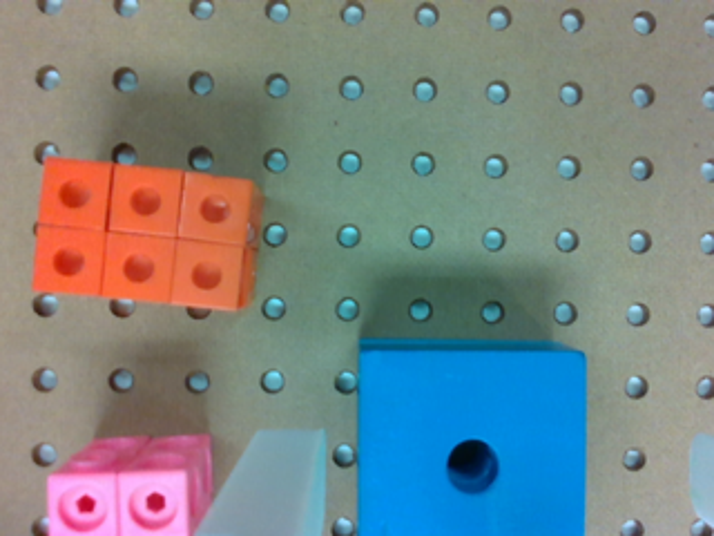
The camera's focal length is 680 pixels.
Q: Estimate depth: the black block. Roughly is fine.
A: No black block in this image
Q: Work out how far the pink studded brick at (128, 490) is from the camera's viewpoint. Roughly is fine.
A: About 8 inches
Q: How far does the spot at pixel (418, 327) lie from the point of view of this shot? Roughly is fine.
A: About 9 inches
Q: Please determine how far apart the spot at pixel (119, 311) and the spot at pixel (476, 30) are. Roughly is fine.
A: About 6 inches
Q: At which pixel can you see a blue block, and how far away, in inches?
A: (471, 438), 8 inches
